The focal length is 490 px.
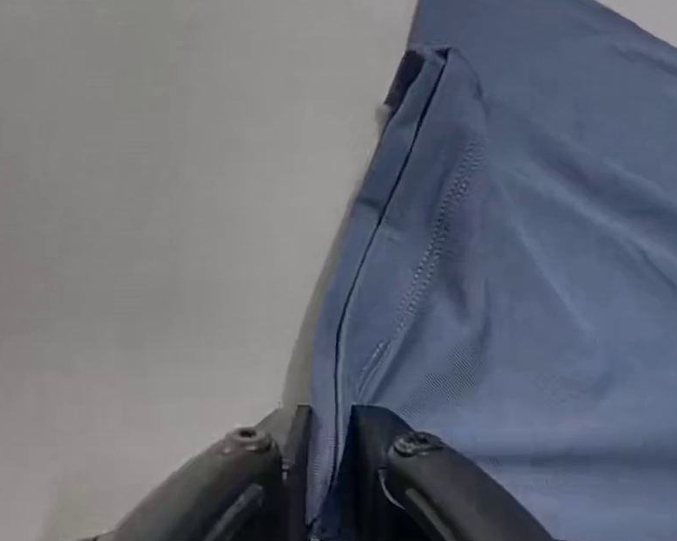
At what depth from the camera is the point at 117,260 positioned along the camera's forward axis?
0.134 meters

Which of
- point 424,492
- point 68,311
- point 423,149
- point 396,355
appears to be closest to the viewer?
point 424,492

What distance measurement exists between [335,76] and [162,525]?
0.165 meters

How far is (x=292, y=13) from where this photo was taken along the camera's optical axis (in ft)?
0.638

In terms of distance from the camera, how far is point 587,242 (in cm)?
18.2

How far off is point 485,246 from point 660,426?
98 mm

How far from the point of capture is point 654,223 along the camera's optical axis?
19.3cm

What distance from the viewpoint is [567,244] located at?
17.9cm

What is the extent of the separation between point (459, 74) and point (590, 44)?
0.112 metres

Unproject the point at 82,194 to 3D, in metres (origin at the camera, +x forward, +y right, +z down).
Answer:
(0.139, -0.080, -0.022)

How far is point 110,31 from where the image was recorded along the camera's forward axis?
16.9cm

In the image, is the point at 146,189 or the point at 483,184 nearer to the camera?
the point at 146,189

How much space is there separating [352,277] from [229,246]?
3.9cm

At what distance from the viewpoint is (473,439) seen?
5.65 inches

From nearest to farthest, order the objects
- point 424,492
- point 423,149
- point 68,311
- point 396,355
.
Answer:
point 424,492
point 68,311
point 396,355
point 423,149

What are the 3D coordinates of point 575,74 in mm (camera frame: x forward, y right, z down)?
(223, 124, -99)

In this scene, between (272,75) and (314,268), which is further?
(272,75)

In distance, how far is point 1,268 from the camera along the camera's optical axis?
0.408ft

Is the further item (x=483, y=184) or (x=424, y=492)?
(x=483, y=184)

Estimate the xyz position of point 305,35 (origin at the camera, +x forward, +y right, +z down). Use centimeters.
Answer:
(18.9, -1.4, -9.7)

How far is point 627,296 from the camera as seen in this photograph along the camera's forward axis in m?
0.176

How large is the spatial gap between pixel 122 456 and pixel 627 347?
17.4 centimetres

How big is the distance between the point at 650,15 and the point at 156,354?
39.1 cm
